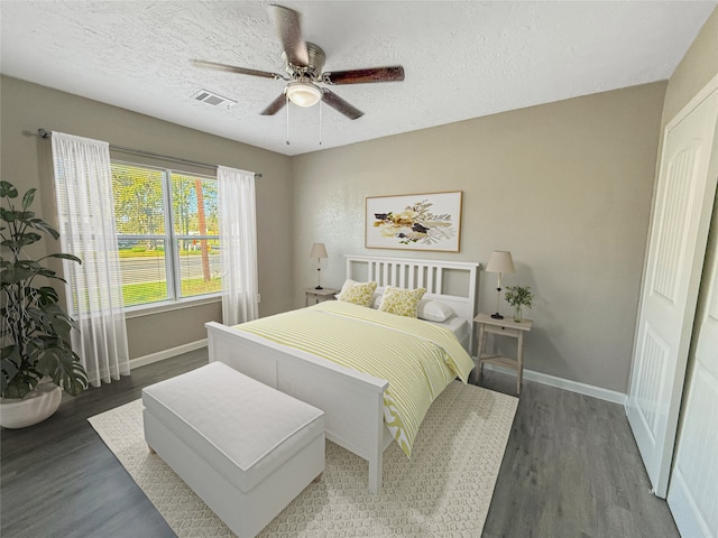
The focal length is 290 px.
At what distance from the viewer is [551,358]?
2.86m

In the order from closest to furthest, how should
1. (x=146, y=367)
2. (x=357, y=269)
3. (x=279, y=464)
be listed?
(x=279, y=464) < (x=146, y=367) < (x=357, y=269)

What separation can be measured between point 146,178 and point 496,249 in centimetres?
382

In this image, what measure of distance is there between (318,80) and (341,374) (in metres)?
1.81

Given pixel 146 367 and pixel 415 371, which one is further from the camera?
pixel 146 367

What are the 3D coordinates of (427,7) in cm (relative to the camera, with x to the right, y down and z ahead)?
(37, -141, 158)

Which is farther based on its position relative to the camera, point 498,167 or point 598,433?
point 498,167

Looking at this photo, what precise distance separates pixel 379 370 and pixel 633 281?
7.68 feet

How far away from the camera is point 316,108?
2809 millimetres

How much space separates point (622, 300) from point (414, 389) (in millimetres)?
2083

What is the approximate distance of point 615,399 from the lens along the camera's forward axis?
260 cm

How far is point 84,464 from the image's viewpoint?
184cm

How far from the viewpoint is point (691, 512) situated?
137 centimetres

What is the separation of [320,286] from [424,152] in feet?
7.78

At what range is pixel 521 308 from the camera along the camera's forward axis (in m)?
2.93

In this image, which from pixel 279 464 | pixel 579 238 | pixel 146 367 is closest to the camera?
pixel 279 464

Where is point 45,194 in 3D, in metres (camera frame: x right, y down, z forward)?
(-2.72, -0.65, 2.55)

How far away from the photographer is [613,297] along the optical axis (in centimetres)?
256

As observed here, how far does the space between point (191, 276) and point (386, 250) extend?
97.6 inches

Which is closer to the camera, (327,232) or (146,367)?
(146,367)

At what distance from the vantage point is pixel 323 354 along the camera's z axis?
6.46ft

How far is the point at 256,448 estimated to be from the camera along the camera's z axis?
1.38 metres

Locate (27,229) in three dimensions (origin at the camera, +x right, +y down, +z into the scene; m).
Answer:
(-2.80, -0.34, 2.48)
